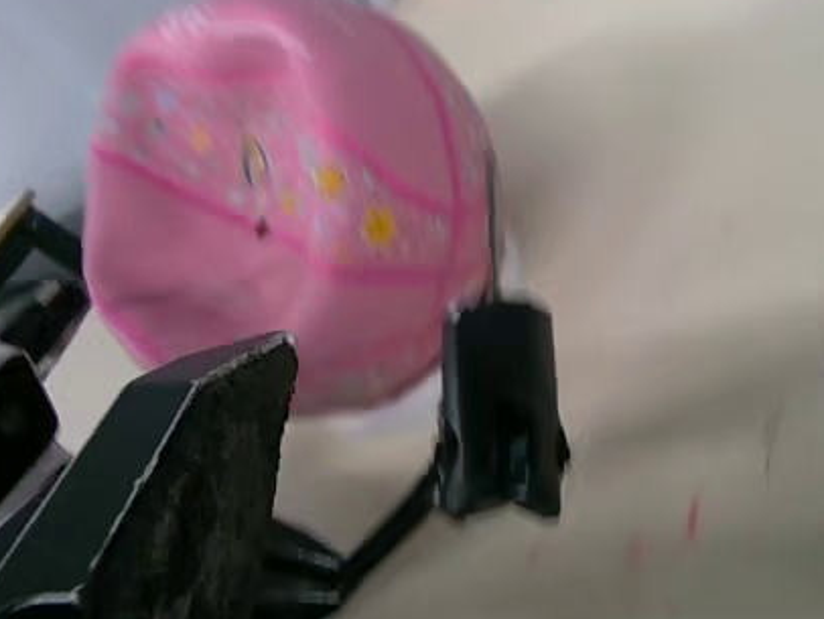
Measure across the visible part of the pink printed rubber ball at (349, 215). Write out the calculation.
True span ≈ 15.7 cm
Endpoints: (94, 138), (490, 258)
Span in pixels = √((490 - 94)² + (258 - 138)²) = 414 px
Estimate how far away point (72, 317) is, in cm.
23.6
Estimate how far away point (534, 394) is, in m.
0.12
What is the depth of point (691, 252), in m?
0.26
